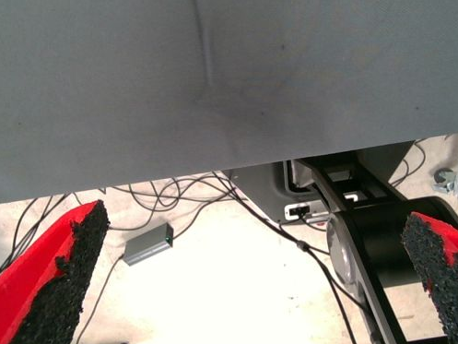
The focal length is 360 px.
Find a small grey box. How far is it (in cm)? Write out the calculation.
Pixel: (147, 244)
Edges: (122, 256), (172, 232)
Size in the image = √((172 − 122)² + (256 − 232)²) = 55 px
Real size ≈ 22.9 cm
Depth = focal length × real size / size in the image = 360 × 22.9 / 55 = 149.9 cm
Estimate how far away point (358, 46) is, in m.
0.219
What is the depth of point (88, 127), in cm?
23.2
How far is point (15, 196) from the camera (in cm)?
25.4
